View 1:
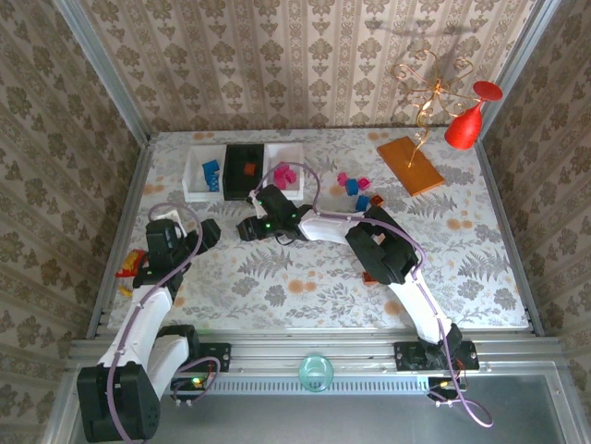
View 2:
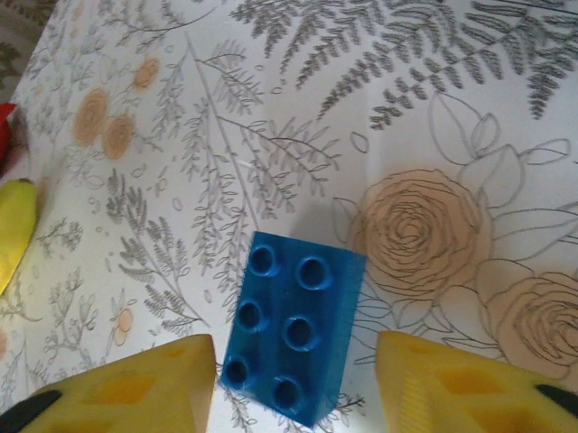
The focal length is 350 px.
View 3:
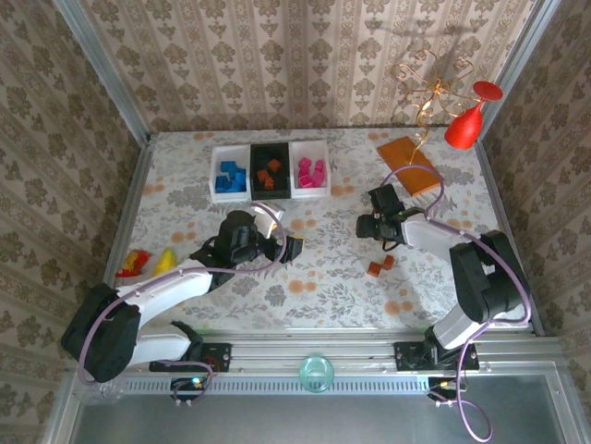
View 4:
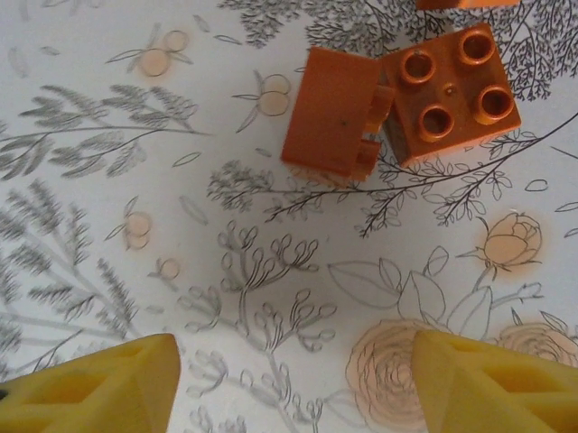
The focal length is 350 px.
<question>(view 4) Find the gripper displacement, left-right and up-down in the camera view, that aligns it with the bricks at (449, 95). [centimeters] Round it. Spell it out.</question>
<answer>Right by four centimetres, up by six centimetres</answer>
